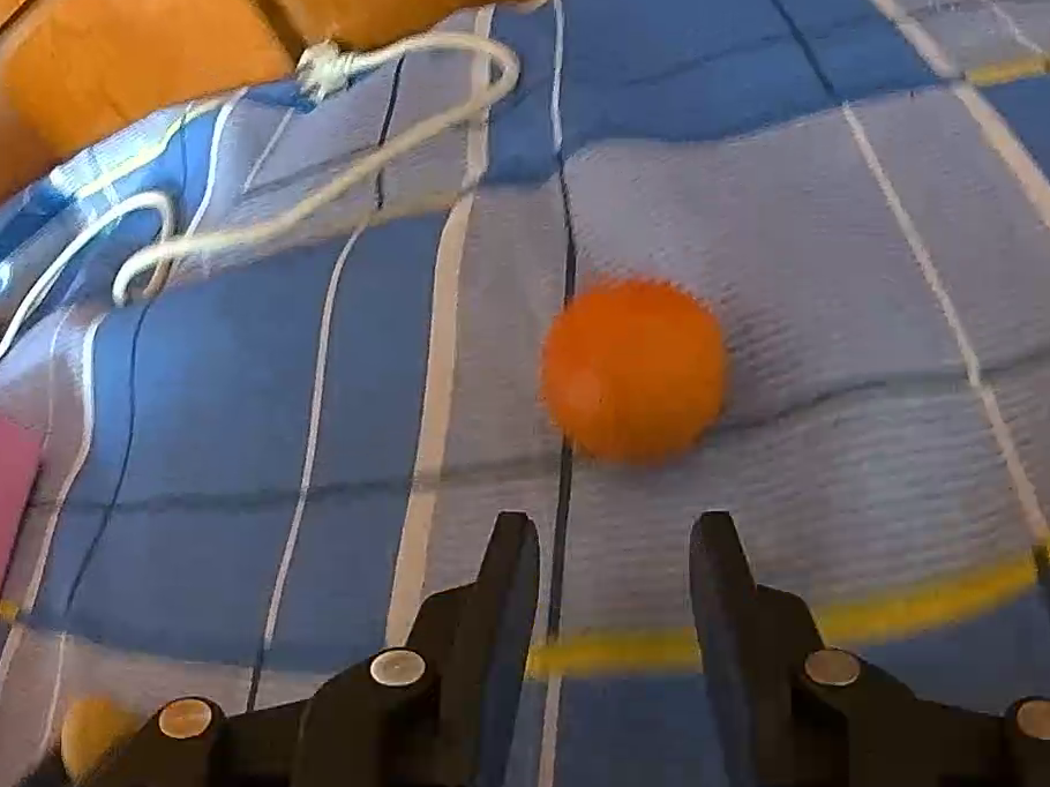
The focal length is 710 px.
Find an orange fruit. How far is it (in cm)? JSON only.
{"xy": [635, 372], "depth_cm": 13.5}
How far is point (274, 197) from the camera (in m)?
0.276
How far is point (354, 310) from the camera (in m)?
0.211
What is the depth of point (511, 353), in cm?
18.6
